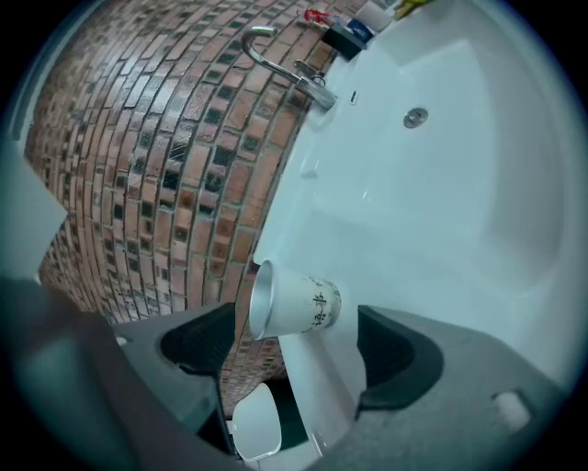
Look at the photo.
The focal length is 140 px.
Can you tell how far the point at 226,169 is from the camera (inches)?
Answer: Maybe 12.7 inches.
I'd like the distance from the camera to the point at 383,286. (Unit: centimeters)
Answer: About 10.5 centimeters from the camera.
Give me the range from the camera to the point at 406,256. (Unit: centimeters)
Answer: It's about 9.5 centimeters away.
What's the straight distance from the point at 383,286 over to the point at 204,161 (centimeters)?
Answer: That's roughly 43.7 centimeters.
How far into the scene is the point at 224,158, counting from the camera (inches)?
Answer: Roughly 12.3 inches.
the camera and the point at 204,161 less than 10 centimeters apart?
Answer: no
